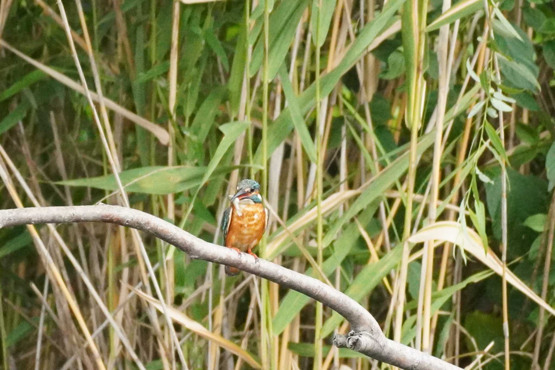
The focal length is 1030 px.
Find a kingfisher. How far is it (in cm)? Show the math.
Pixel: (244, 221)
Edges: (235, 275), (251, 180)
Apparent size = √((251 − 235)² + (275 − 180)²) = 96 px
Physical size ≈ 13.7 cm
Depth = focal length × physical size ÷ apparent size = 1030 × 13.7 ÷ 96 = 147.0 cm
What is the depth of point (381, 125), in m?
1.561
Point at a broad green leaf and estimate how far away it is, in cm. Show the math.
Pixel: (149, 179)
Edges: (55, 182), (235, 167)
Apparent size = √((235 − 55)² + (182 − 167)²) = 181 px
Physical size ≈ 24.3 cm
Depth = focal length × physical size ÷ apparent size = 1030 × 24.3 ÷ 181 = 138.3 cm
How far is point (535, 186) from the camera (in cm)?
155.2
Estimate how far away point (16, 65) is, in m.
1.693
